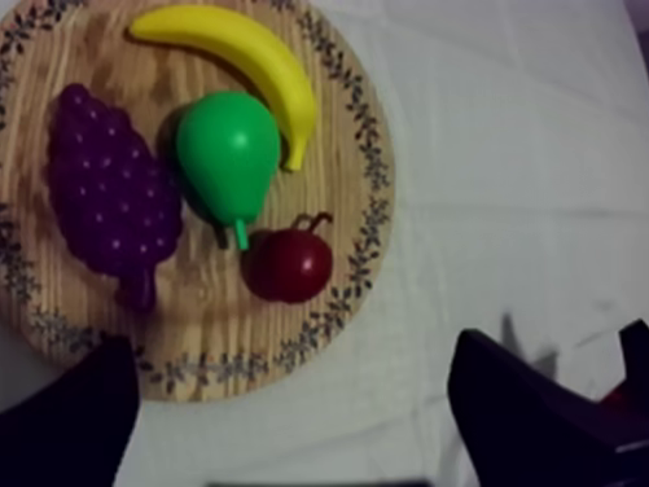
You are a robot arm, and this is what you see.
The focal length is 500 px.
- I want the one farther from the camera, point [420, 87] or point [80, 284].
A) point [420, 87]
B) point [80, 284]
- A
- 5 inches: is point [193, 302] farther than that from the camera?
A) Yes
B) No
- A
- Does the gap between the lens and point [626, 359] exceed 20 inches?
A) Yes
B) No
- B
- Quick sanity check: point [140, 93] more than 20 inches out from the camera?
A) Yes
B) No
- B
